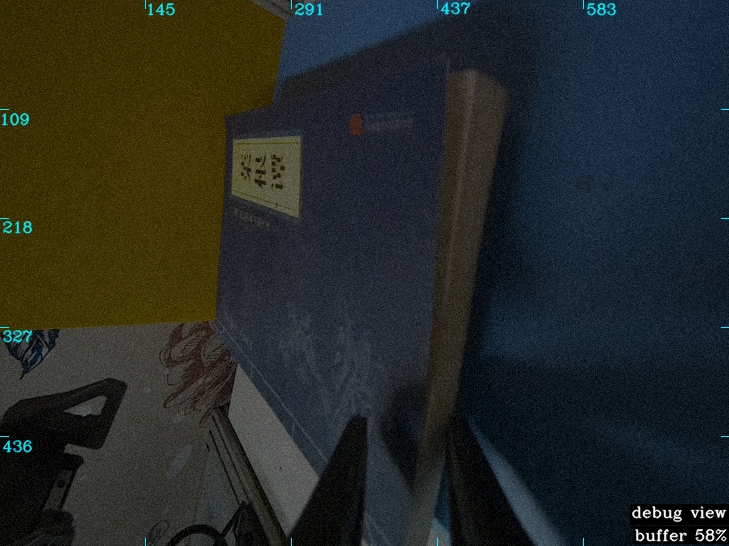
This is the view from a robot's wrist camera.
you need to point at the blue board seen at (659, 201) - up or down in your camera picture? up
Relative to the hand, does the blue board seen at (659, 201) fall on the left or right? right
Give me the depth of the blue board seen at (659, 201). 2.9 inches
